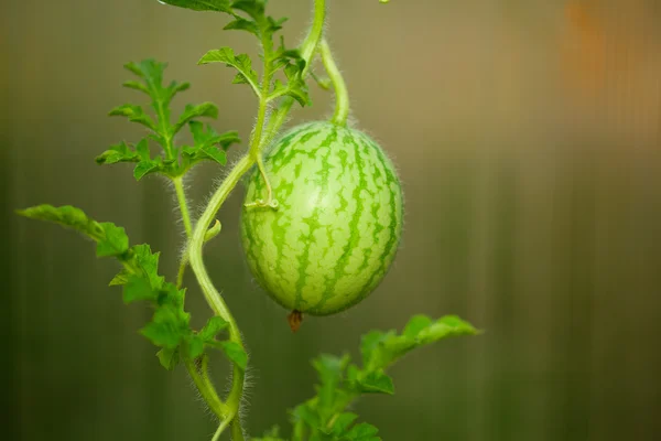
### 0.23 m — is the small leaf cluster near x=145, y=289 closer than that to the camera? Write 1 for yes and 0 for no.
0

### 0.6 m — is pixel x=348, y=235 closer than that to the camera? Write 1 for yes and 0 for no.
1

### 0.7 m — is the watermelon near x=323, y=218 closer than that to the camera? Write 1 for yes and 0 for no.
1

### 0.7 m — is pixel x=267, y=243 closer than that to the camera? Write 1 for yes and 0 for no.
1

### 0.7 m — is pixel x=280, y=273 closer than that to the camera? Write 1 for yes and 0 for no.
1

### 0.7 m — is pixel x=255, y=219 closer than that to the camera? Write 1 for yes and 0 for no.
1

